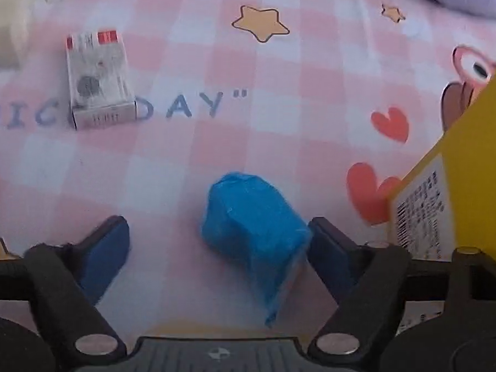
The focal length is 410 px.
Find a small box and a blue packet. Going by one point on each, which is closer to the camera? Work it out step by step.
Small box: pixel (103, 100), depth ≈ 18.7 cm
Blue packet: pixel (250, 224), depth ≈ 12.6 cm
Compare the depths: 12.6 < 18.7
Answer: blue packet
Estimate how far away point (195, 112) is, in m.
0.207
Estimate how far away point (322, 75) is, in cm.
23.4
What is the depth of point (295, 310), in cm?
15.5
